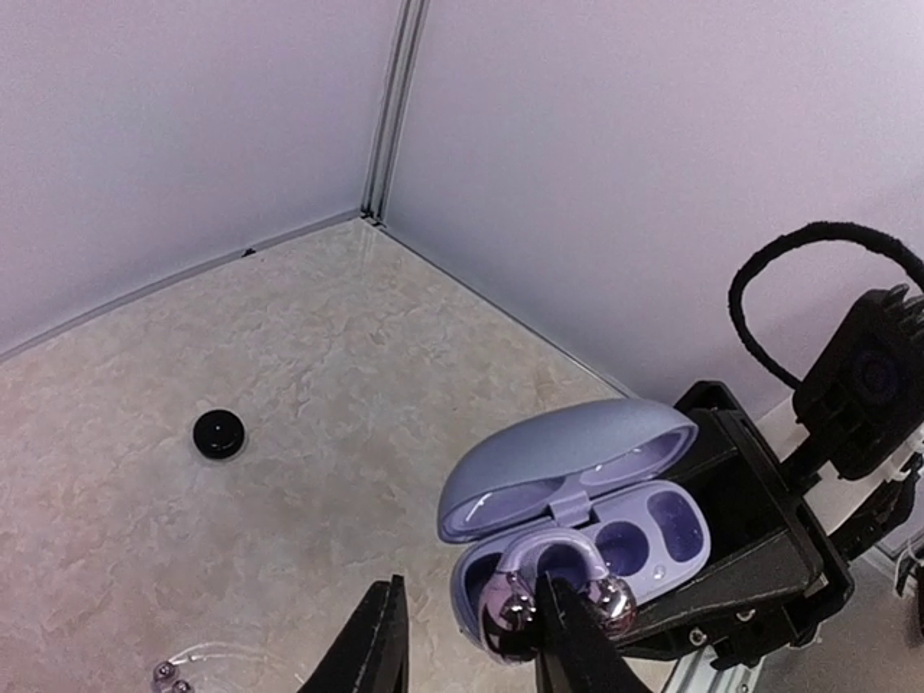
In which direction and by how much should the end effector translate sideways to align with the charging case near (579, 465) in cm? Digits only. Use signs: + is right.
2.2
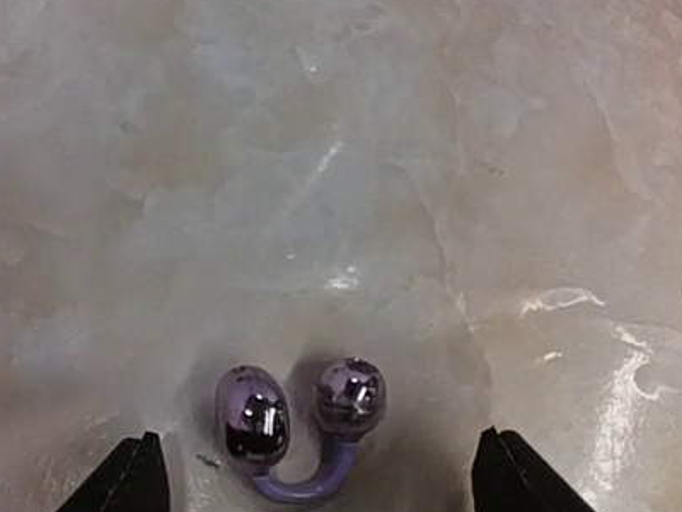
In which direction and by how much should the end effector translate sideways to align with the silvery-purple earbud near (350, 388) in cm? Digits only. Count right as positive.
0.5
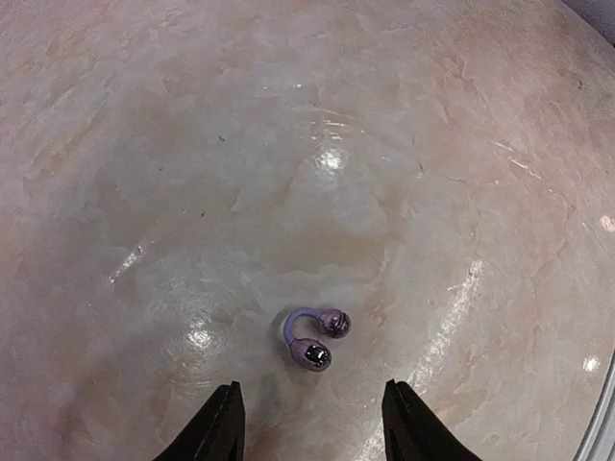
In which direction and by how much should the end effector translate sideways to align with the earbud near (308, 351) in cm? Digits only. Count right as positive.
-0.1
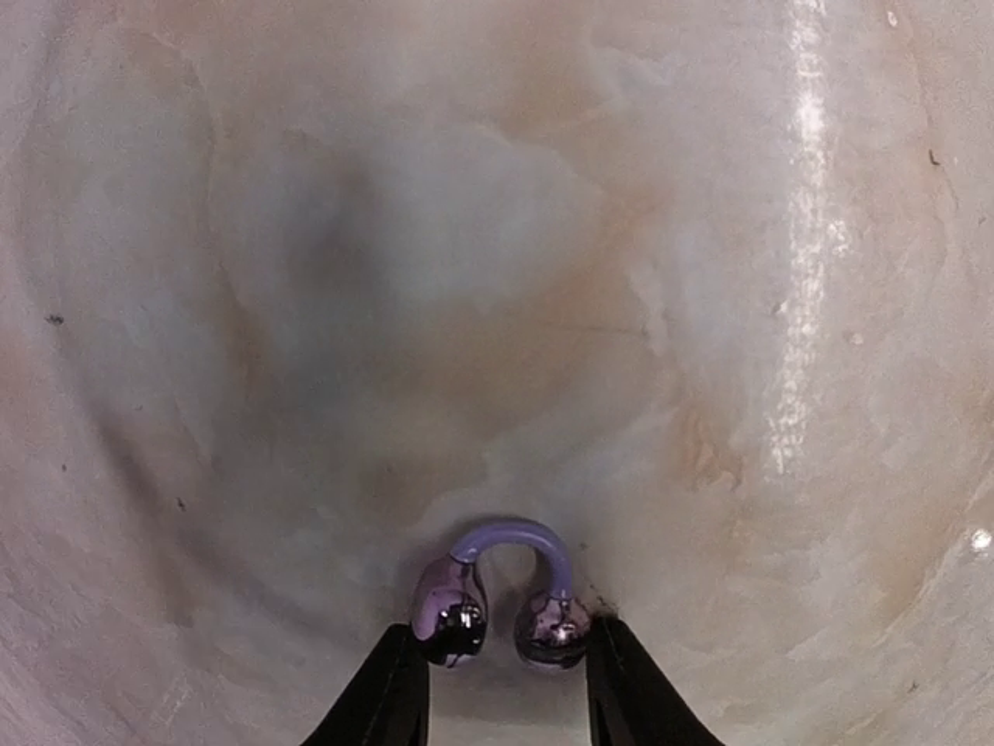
In which direction and by how much should the end effector translate sideways to align with the earbud near (451, 599) in cm? Digits only. Use signs: + is right.
-0.9
